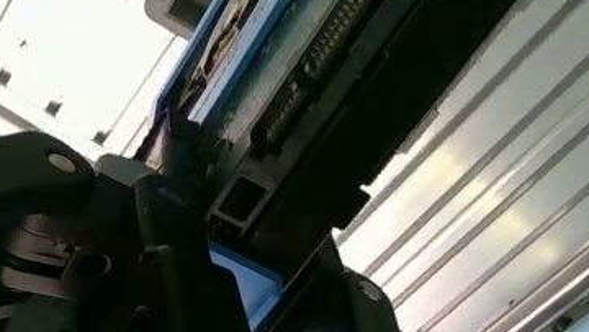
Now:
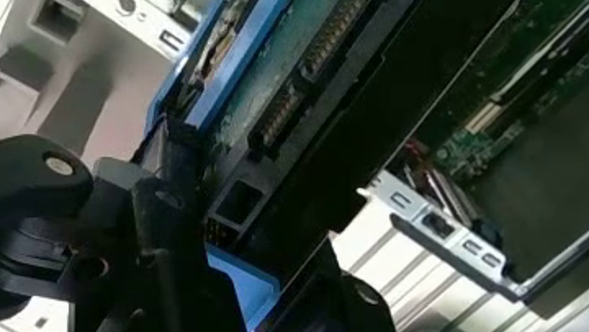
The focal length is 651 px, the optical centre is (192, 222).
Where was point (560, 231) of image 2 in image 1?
out of view
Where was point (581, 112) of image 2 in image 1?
out of view
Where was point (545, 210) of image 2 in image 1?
out of view
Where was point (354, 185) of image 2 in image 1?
moved
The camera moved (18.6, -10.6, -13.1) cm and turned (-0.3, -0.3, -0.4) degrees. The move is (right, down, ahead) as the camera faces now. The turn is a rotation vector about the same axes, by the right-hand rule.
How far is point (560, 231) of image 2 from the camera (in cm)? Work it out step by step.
Same point in image 1: out of view, so can't triangulate
Estimated depth ≈ 38.3 cm
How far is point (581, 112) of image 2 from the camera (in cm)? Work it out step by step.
Same point in image 1: out of view, so can't triangulate
Estimated depth ≈ 44.3 cm
